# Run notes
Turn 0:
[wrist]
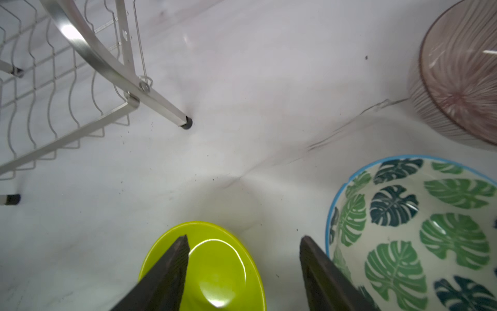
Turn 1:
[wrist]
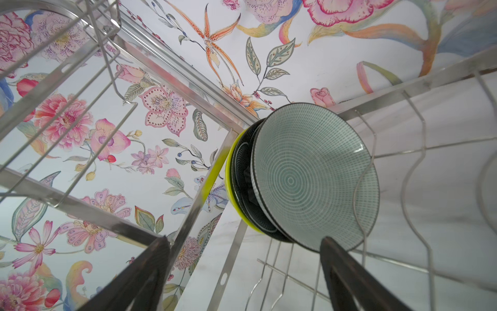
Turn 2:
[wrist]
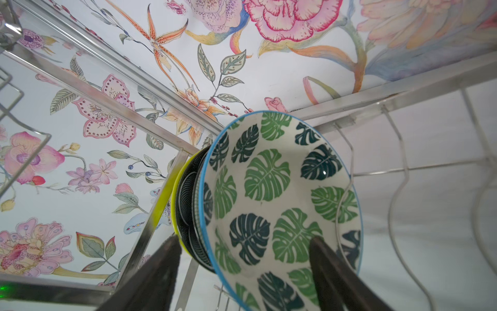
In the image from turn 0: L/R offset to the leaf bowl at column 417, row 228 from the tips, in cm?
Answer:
right 15.2
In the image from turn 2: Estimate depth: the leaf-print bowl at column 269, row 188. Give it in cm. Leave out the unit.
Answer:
15.9
